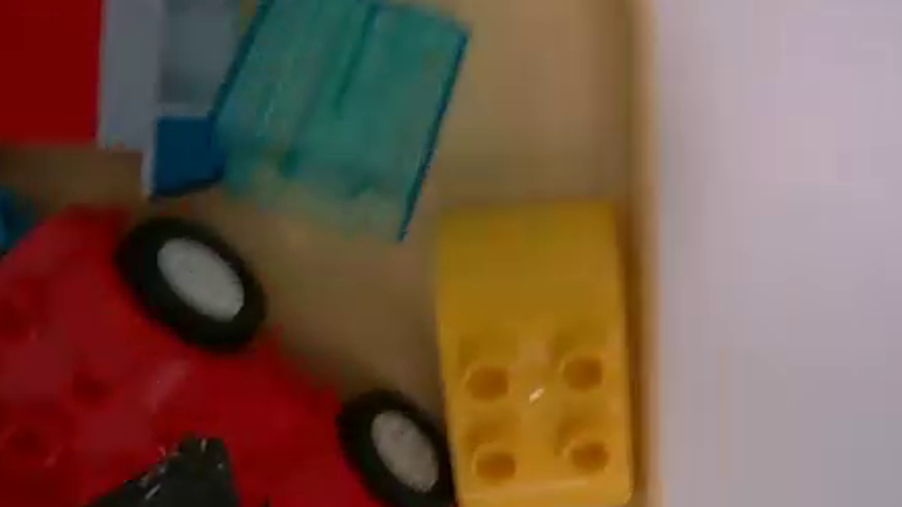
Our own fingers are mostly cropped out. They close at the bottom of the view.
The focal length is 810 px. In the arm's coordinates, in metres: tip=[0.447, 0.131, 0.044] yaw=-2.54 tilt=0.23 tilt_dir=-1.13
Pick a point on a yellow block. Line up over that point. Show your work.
Yellow block: pixel (536, 356)
Going straight down, the gripper lands at: (565, 329)
Offset right in the image ≈ -0.005 m
Offset up in the image ≈ -0.005 m
Image right, in the arm's axes = (cos(yaw), sin(yaw)) = (cos(-2.54), sin(-2.54)) = (-0.824, -0.566)
Image up, in the arm's axes = (-sin(yaw), cos(yaw)) = (0.566, -0.824)
Move = offset right × image right + offset up × image up = -0.005 × (-0.824, -0.566) + (-0.005) × (0.566, -0.824) = (0.001, 0.007) m
Goal = tip + move = (0.447, 0.131) + (0.001, 0.007) = (0.448, 0.138) m
Distance to move = √(0.001² + 0.007²) = 0.007 m
Already lined up (within 0.02 m)? 0.007 < 0.02, so yes
